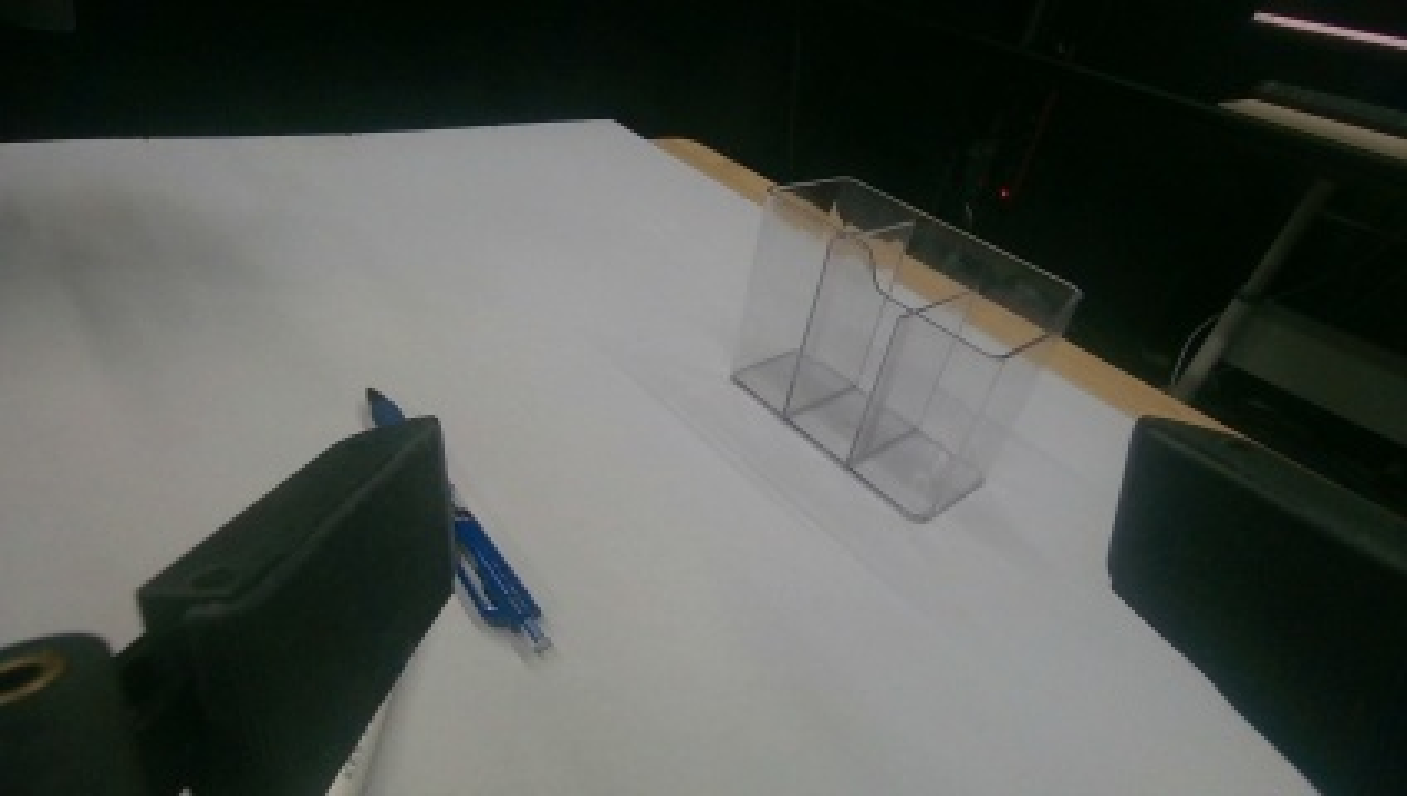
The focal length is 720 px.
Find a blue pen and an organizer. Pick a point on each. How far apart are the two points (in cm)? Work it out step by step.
Blue pen: at (496, 588), depth ~ 23.9 cm
Organizer: at (900, 323), depth ~ 28.3 cm
Difference in the image plane ~ 17.3 cm
Depth difference = 28.3 - 23.9 = 4.4 cm
Total distance = sqrt(difference in the image plane**2 + depth difference**2) = sqrt(17.3**2 + 4.4**2) = 17.9 cm
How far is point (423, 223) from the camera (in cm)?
46.7
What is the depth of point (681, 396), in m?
0.358
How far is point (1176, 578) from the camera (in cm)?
7.9
